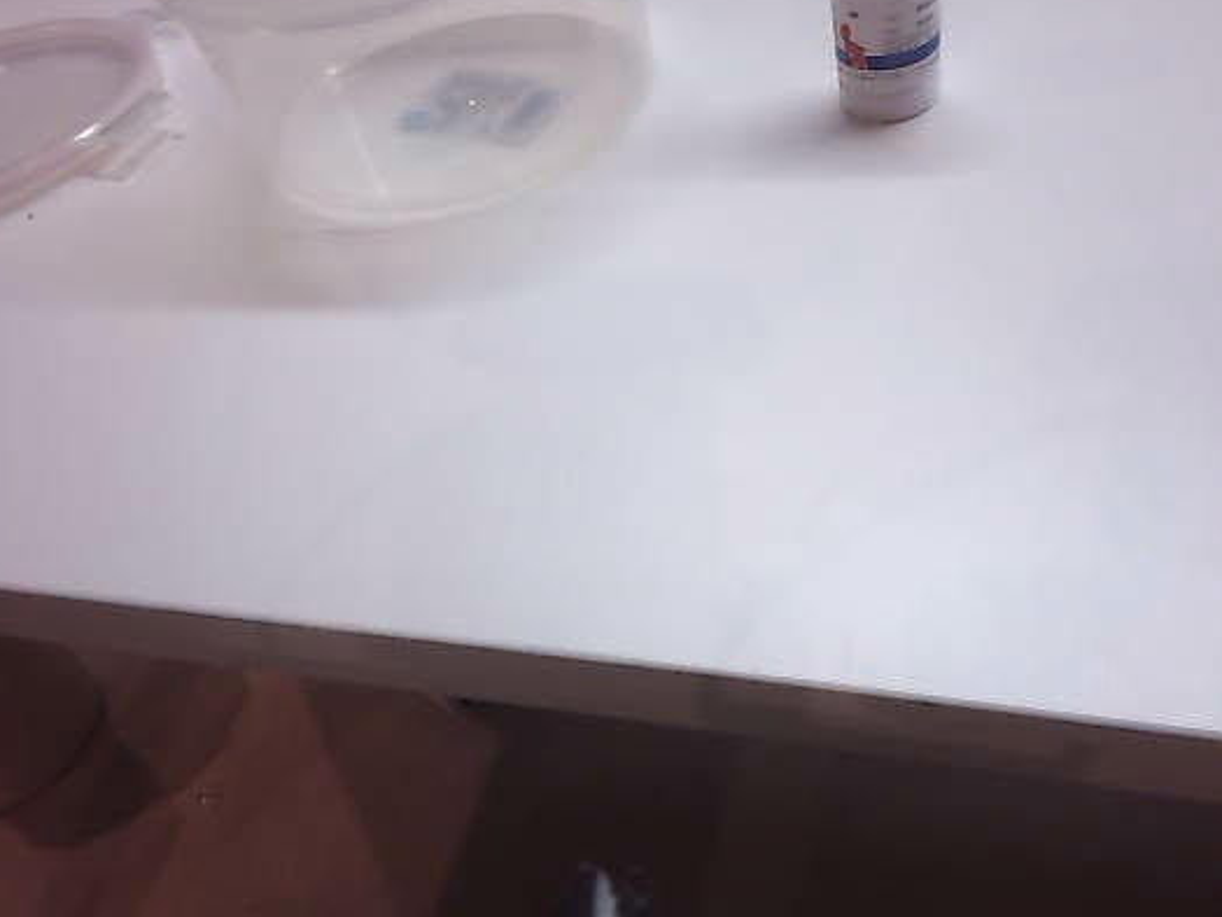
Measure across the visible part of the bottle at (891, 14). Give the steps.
True size ≈ 3.2 cm
Opposite edges: (833, 17), (940, 12)
Size in the image = √((940 - 833)² + (17 - 12)²) = 107 px
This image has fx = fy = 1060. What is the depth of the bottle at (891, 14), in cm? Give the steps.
Depth = focal length · true size / size in the image = 1060 · 3.2 / 107 = 31.7 cm
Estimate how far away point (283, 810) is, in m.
1.037
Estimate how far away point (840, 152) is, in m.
0.332
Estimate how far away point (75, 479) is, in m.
0.286
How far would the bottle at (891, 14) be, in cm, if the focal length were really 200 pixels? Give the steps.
Depth = focal length · true size / size in the image = 200 · 3.2 / 107 = 6.0 cm
